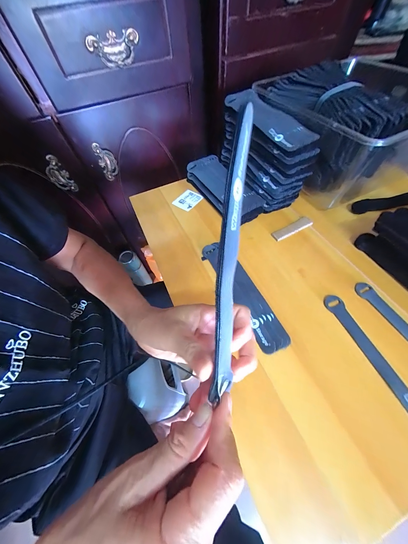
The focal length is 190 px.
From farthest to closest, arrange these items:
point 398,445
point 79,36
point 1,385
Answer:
point 79,36 > point 398,445 > point 1,385

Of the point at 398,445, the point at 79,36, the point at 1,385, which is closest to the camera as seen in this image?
the point at 1,385

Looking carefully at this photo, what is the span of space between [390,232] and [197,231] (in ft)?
1.056

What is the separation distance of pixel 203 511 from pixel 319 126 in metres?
0.478

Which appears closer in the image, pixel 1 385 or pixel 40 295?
pixel 1 385

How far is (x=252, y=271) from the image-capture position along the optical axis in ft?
1.076

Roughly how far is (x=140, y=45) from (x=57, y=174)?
31.5 centimetres

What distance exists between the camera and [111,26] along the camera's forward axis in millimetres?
322

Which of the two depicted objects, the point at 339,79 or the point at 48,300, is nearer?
the point at 48,300

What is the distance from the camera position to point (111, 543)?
9.4cm

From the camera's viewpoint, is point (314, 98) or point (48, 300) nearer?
point (48, 300)

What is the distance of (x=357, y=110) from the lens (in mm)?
311

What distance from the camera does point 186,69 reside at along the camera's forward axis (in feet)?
1.386

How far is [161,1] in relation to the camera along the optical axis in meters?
0.332

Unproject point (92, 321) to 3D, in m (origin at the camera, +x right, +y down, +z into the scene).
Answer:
(-0.198, 0.088, 0.342)

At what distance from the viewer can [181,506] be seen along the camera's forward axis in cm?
10.1

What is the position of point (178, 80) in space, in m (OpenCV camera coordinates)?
(-0.057, -0.424, 0.427)

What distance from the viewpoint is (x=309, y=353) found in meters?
0.263

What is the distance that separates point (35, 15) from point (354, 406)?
0.696m

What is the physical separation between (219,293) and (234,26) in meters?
0.557

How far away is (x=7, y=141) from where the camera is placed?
386 mm

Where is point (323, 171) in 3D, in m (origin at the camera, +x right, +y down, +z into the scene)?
(0.231, -0.195, 0.373)

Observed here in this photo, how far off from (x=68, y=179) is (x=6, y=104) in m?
0.150
